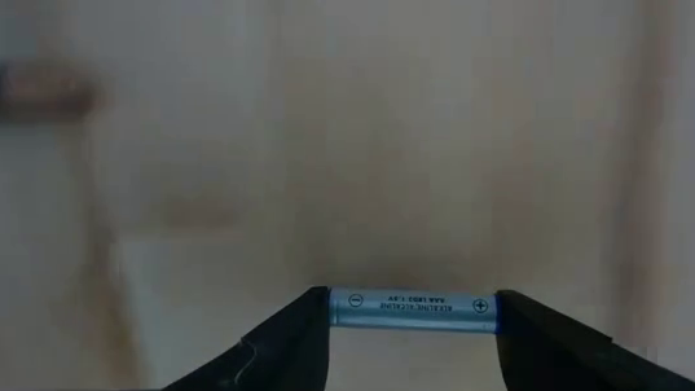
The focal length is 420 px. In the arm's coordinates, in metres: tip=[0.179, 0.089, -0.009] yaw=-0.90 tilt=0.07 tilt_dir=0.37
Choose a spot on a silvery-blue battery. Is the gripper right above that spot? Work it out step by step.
Silvery-blue battery: at (363, 307)
Where the gripper would land: (412, 302)
Gap right in the image: about -0.013 m
Gap up in the image: about 0.003 m
Image right, in the arm's axes = (cos(yaw), sin(yaw)) = (cos(-0.90), sin(-0.90)) = (0.622, -0.783)
Image up, in the arm's axes = (-sin(yaw), cos(yaw)) = (0.783, 0.622)
Move = gap right * image right + gap up * image up = -0.013 * (0.622, -0.783) + 0.003 * (0.783, 0.622) = (-0.006, 0.012) m
Goal = tip + move = (0.179, 0.089) + (-0.006, 0.012) = (0.173, 0.101) m
Distance to move = sqrt((-0.006)^2 + 0.012^2) = 0.013 m
Lined up (within 0.02 m)? 0.013 < 0.02, so yes
